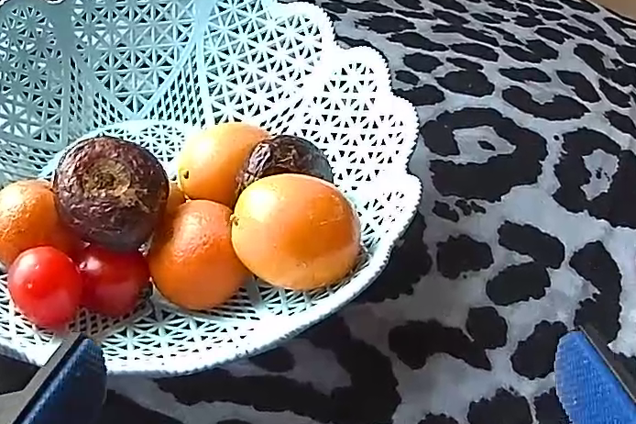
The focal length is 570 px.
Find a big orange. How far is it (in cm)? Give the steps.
Position in the image: (297, 231)
Edge pixels: (230, 232), (360, 232)
Apparent size = 360 - 230 = 130 px
Real size ~ 4.2 cm
Distance = focal length * real size / apparent size = 570 * 4.2 / 130 = 18.4 cm
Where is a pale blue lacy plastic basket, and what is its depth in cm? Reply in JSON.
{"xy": [153, 55], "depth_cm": 28.2}
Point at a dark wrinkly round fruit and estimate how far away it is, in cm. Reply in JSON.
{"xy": [112, 193], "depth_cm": 18.1}
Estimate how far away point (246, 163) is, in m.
0.206
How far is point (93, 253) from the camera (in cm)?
18.6
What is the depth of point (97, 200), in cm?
17.7
